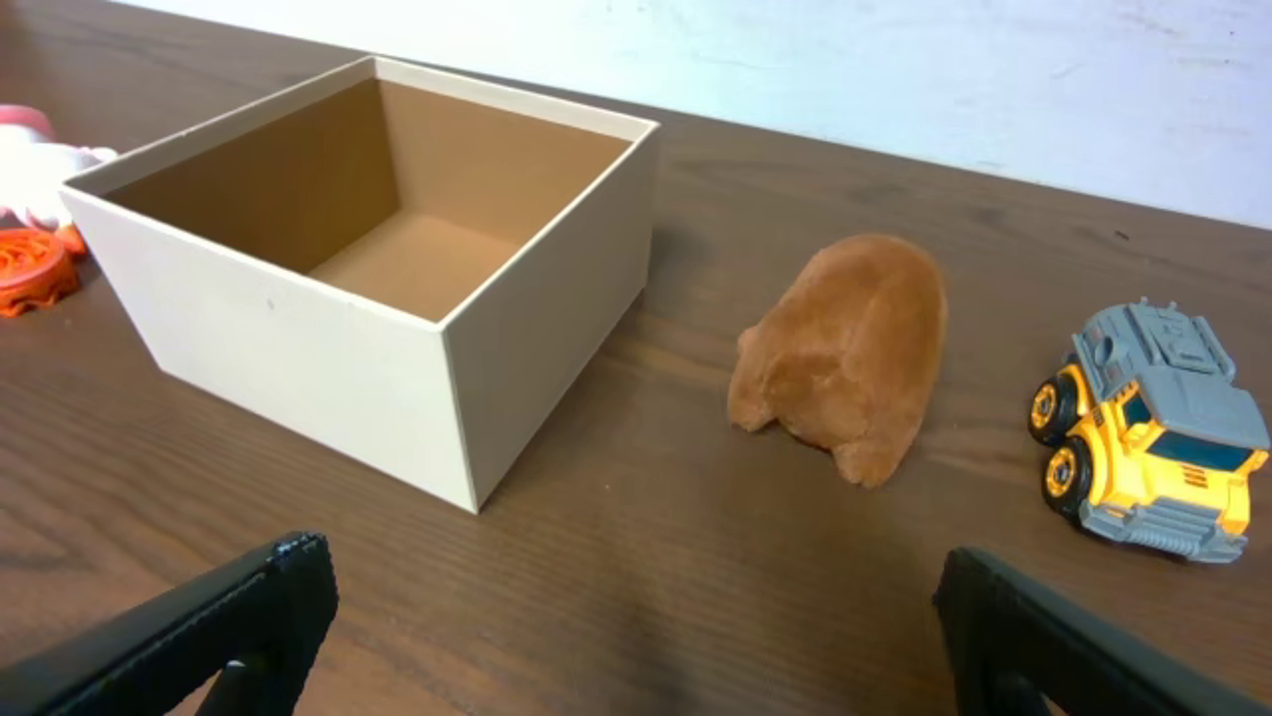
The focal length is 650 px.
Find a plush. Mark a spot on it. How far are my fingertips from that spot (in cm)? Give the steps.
Where the fingertips would meet: at (628, 592), depth ≈ 9.5 cm
Plush: at (837, 368), depth ≈ 26.5 cm
Ahead = object depth − fingertip depth = 26.5 − 9.5 = 17.0 cm
Right of the fingertips ≈ 8.5 cm
Down from the fingertips ≈ -2.9 cm
Distance = √(ahead² + right² + down²) = √(17.0² + 8.5² + (-2.9)²) = 19.2 cm
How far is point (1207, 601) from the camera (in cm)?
26.0
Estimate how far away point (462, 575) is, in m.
0.251
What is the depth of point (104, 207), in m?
0.233
